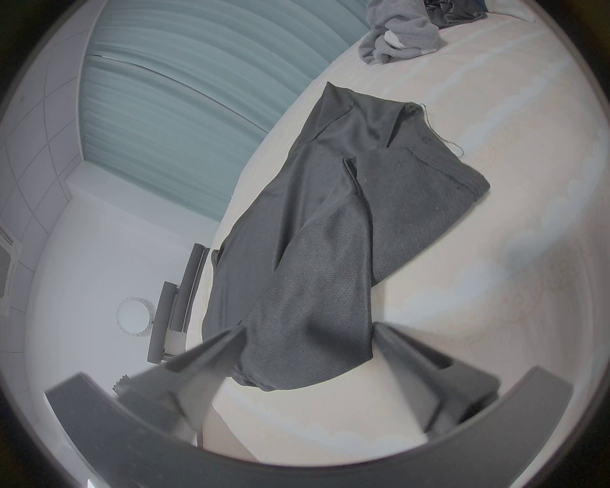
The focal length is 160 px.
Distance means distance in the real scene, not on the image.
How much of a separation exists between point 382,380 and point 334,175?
0.593 ft

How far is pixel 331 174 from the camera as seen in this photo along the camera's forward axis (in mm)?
175

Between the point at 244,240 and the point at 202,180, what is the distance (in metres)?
1.955

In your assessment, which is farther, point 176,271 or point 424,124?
point 176,271

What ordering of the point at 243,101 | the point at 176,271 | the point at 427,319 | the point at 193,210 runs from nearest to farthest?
the point at 427,319
the point at 243,101
the point at 176,271
the point at 193,210

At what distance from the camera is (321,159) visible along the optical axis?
0.204 m

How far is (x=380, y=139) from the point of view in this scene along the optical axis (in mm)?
131

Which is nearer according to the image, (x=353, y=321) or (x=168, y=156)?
(x=353, y=321)

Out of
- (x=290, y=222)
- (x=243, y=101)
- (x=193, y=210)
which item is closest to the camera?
(x=290, y=222)

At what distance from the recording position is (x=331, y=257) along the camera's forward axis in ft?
0.395

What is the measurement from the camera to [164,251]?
180.3 cm

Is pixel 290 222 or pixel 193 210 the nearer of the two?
pixel 290 222

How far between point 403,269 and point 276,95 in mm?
1531

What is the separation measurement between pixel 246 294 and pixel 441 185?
0.879ft

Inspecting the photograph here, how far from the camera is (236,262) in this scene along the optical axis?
33.4cm

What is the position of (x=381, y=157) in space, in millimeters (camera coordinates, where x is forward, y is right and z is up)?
(123, 66, 74)

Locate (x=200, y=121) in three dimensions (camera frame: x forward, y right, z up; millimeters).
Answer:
(1143, -966, 1134)

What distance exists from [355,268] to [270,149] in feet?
2.245

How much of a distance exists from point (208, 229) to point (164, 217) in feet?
2.218

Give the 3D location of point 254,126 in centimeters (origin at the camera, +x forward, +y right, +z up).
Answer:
(124.1, -44.8, 104.4)

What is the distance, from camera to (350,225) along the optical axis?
11.9cm

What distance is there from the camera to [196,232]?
6.984 feet

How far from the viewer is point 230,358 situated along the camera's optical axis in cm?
7.5
